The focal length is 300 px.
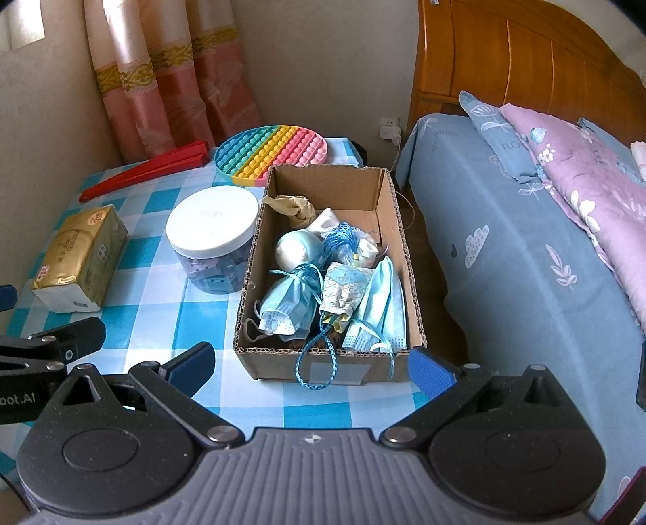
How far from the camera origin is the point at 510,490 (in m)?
0.03

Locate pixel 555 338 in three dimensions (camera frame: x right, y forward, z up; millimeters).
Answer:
(430, 400, -108)

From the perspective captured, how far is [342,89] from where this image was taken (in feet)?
3.33

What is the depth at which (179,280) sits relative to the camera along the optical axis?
0.32m

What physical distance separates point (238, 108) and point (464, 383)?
1.08m

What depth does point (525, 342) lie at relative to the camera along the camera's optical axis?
1.588 ft

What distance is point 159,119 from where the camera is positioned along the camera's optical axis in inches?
20.31

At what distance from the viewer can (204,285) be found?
304 millimetres

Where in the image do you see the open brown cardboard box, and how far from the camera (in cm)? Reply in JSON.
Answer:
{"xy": [404, 259], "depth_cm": 24.8}

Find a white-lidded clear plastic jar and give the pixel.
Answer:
[213, 224]

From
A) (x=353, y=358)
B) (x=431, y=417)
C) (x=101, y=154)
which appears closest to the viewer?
(x=431, y=417)

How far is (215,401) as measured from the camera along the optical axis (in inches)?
9.36

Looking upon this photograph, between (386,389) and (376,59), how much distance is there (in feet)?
3.78

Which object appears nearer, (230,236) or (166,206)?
(230,236)

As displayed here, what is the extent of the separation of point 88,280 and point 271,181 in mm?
242

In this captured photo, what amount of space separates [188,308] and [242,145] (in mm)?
330

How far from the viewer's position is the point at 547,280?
1.479 feet

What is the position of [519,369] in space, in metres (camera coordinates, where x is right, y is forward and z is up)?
(0.422, 0.494, -0.190)

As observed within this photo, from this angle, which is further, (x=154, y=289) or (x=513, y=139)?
(x=513, y=139)
